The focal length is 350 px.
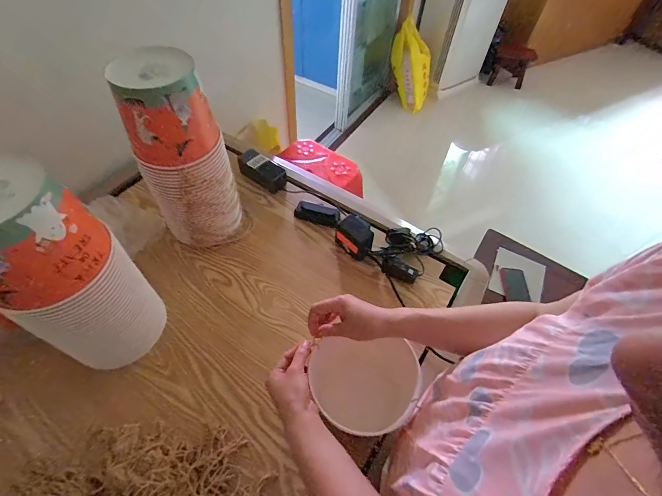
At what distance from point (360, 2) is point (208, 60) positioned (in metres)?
0.913

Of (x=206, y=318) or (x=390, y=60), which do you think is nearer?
(x=206, y=318)

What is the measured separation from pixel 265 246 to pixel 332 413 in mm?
388

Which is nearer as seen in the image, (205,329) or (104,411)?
(104,411)

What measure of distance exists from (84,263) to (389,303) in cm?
52.3

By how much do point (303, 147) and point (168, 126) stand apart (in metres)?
0.740

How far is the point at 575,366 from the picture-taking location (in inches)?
10.84

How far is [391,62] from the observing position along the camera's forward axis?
2.179 metres

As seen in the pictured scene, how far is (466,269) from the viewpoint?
778 millimetres

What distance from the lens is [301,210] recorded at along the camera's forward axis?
836mm

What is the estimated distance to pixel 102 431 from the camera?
542 millimetres

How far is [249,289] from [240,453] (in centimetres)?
30.0

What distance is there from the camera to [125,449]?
0.520 m

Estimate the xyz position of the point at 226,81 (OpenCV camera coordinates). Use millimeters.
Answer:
(-406, -648, 1351)

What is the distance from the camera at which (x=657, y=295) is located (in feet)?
0.848

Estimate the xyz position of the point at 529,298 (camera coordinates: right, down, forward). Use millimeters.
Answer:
(641, 163, 1122)

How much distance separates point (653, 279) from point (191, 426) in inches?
24.17

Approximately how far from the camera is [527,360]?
12.57 inches

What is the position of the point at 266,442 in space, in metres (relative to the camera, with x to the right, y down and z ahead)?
(-0.103, 0.313, 0.558)

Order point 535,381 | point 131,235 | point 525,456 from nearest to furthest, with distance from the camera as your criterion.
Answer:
point 525,456 → point 535,381 → point 131,235

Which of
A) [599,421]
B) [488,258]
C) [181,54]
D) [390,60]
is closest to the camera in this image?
[599,421]

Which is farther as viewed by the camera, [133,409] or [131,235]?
[131,235]

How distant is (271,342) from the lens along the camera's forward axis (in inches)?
26.08
